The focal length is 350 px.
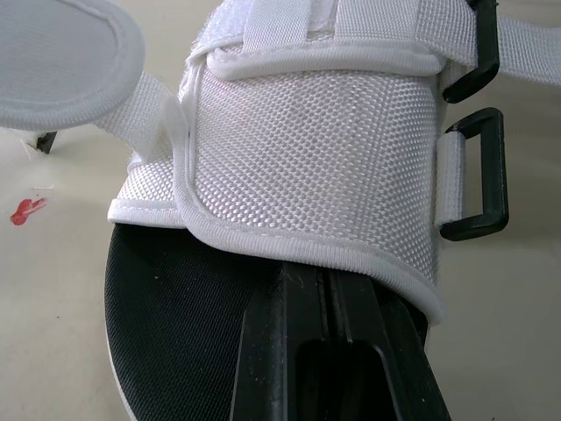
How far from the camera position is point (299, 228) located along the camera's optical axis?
71mm

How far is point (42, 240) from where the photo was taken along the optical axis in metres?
0.13

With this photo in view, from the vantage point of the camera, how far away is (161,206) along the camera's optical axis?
9.1cm

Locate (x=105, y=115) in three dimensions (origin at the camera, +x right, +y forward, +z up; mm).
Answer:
(-41, 79, 22)

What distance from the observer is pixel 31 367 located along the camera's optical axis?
9.7 cm

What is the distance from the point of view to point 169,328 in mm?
89

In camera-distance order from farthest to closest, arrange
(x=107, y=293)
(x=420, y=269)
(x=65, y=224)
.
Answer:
(x=65, y=224)
(x=107, y=293)
(x=420, y=269)

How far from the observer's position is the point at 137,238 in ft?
0.32

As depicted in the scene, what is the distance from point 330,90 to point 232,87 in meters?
0.03

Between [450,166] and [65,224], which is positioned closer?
[450,166]

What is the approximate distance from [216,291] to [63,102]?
0.06 m

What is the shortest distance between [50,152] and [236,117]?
121 mm

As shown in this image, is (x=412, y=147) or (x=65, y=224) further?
(x=65, y=224)

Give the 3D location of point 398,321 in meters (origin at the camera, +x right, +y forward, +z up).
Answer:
(0.021, 0.062, -0.020)

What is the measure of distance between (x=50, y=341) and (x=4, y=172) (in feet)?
0.31

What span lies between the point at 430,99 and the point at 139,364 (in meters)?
0.10

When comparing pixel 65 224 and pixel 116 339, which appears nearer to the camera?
pixel 116 339

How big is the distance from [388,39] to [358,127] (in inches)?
1.03

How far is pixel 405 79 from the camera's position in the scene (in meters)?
0.09

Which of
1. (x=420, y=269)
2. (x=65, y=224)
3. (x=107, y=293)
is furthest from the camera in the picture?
(x=65, y=224)

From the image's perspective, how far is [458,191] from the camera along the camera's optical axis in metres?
0.09

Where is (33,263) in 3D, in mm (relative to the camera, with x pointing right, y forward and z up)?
(-90, 123, -19)

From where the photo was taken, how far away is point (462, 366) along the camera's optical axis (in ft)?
0.28
